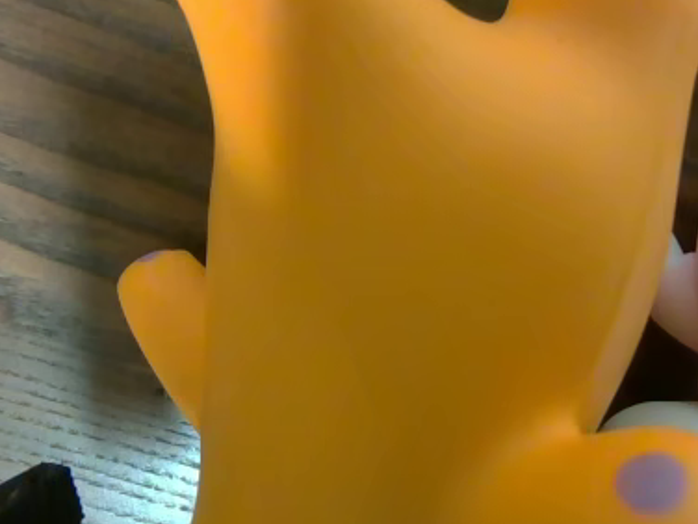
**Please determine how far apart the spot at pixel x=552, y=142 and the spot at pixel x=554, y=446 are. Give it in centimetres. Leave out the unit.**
3.4

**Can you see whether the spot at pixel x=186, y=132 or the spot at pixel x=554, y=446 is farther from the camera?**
spot at pixel x=186, y=132

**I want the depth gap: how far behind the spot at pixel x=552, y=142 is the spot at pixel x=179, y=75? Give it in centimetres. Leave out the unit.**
5.0

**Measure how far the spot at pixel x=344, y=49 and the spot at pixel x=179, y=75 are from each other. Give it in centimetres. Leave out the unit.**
6.0

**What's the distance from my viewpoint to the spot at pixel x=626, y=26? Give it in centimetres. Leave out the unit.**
7.0

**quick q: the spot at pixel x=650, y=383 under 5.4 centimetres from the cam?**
No

